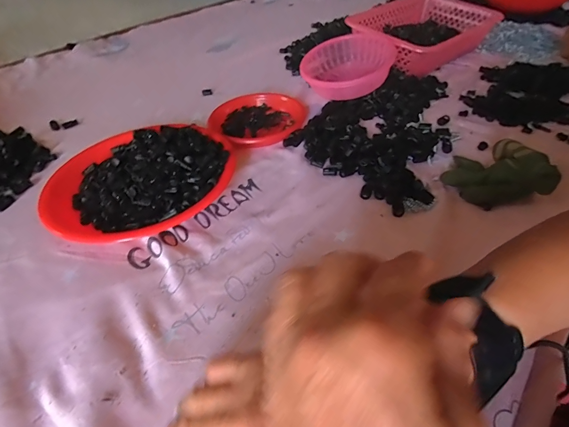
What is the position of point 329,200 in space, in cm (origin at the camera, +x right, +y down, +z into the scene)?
(5.8, -1.7, 44.8)

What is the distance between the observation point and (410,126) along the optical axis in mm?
551

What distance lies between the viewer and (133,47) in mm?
862

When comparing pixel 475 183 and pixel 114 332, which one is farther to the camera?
pixel 475 183

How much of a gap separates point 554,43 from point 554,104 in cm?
27.7

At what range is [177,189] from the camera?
0.449 metres

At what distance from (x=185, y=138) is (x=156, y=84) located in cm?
30.4

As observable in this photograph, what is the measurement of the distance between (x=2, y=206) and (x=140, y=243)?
0.730 ft

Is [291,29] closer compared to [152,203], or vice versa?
[152,203]

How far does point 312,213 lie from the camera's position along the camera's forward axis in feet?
1.429

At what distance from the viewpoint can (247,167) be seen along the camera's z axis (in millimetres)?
507

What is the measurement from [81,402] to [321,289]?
0.261 m

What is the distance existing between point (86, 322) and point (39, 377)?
0.056 meters

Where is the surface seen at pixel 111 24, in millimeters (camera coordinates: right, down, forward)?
(-514, -560, 1016)

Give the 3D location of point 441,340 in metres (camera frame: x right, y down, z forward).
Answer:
(0.066, 0.054, 0.144)

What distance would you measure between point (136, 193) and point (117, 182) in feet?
0.127

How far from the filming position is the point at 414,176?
46.6 centimetres

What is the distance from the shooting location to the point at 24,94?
73.0 centimetres

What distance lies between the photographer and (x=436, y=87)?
0.639 m

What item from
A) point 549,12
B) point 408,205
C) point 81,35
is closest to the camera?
point 408,205

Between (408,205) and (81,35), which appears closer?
(408,205)

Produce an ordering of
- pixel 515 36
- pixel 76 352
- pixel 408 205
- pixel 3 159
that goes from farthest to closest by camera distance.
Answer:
pixel 515 36 → pixel 3 159 → pixel 408 205 → pixel 76 352

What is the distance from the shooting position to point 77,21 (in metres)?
1.038
